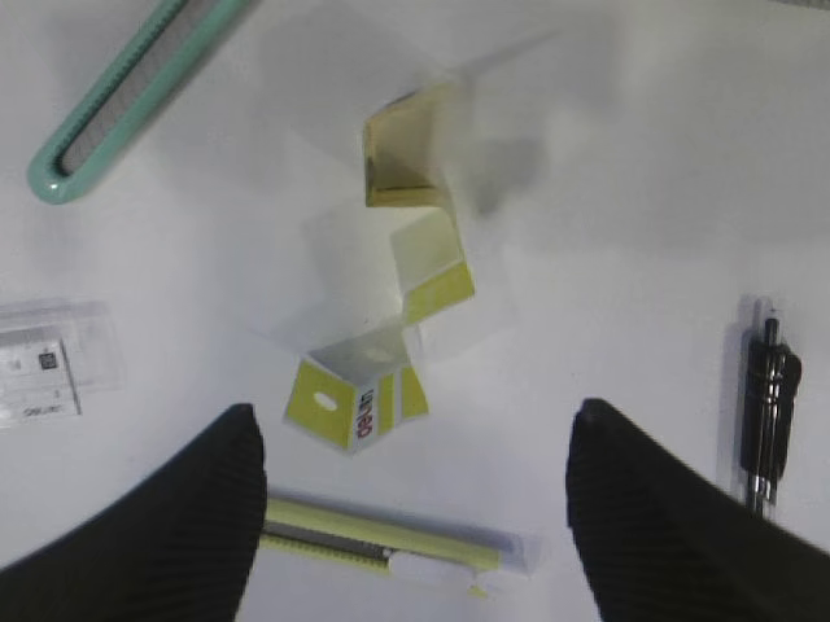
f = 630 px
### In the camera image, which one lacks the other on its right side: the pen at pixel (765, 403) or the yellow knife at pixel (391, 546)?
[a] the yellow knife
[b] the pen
[b]

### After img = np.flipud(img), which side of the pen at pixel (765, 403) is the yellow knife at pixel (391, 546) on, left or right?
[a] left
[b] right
[a]

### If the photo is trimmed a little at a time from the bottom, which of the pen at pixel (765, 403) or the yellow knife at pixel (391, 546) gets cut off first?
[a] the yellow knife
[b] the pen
[a]

